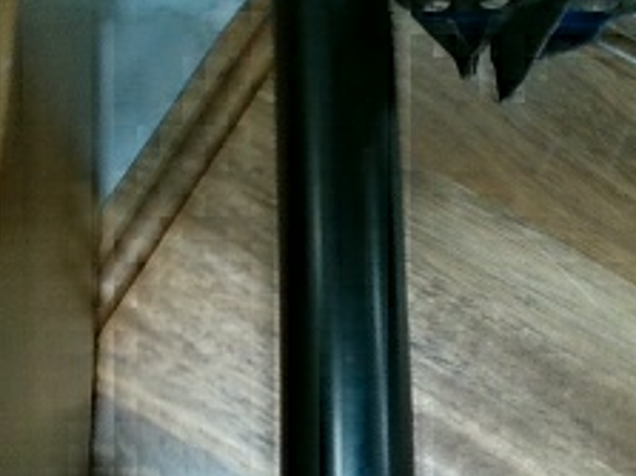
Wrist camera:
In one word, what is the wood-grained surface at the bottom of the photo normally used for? Flooring
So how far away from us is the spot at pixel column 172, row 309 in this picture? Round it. As far as I can tell, the spot at pixel column 172, row 309 is 0.21 metres from the camera.
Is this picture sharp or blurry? Blurry and low resolution
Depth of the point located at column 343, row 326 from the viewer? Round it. From the lens, the point located at column 343, row 326 is about 0.14 metres away.
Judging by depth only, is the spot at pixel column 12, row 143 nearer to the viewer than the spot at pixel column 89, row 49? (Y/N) Y
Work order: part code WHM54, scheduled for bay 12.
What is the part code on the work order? WHM54
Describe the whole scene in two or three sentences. A shiny black pole or tube runs from top to bottom through the middle of the view, in front of a brown wood-grained surface. A dark object with pointed tips hangs in from the top right corner. On the left there is a blurred brownish vertical shape, with a strip of wooden trim and a pale blue-grey area beside it.
